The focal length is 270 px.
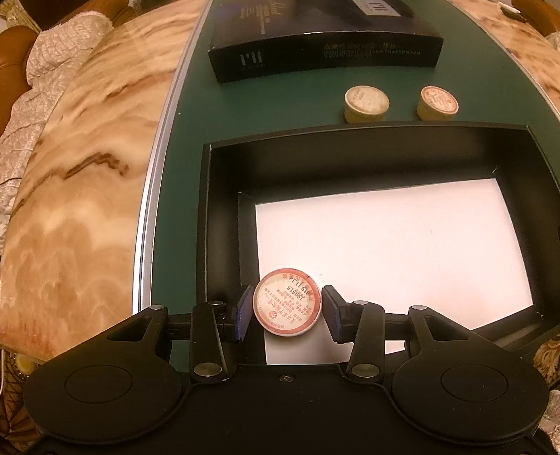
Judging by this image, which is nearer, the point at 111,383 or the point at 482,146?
the point at 111,383

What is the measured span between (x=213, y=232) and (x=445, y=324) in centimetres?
12.3

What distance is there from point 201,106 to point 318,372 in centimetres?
28.0

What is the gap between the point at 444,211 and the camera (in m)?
0.185

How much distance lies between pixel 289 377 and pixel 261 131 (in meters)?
0.219

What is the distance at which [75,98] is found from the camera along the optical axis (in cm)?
37.3

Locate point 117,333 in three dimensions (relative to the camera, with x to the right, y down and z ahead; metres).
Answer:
(-0.057, 0.037, 0.076)

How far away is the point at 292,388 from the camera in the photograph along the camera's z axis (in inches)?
2.22

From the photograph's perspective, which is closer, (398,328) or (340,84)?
(398,328)

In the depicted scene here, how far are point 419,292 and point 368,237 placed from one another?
0.180 feet

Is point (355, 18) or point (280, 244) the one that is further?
point (355, 18)

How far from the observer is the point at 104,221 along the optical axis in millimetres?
239

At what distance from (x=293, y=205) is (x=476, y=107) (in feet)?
0.821

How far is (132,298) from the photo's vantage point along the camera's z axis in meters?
0.189

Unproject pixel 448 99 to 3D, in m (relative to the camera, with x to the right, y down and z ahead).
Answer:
(0.165, -0.126, 0.203)

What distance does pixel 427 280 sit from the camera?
16.8 cm

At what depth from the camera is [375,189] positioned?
0.198m

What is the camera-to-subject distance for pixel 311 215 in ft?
0.648

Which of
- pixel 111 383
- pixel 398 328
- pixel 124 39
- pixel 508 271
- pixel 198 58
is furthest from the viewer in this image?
pixel 124 39

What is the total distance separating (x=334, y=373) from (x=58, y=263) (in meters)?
0.319

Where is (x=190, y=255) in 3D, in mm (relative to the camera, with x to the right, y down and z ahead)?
(-70, 22, 200)

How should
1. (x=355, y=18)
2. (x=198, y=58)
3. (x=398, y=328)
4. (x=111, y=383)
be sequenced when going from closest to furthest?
(x=111, y=383) → (x=398, y=328) → (x=355, y=18) → (x=198, y=58)

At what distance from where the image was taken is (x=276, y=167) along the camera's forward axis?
0.615 feet
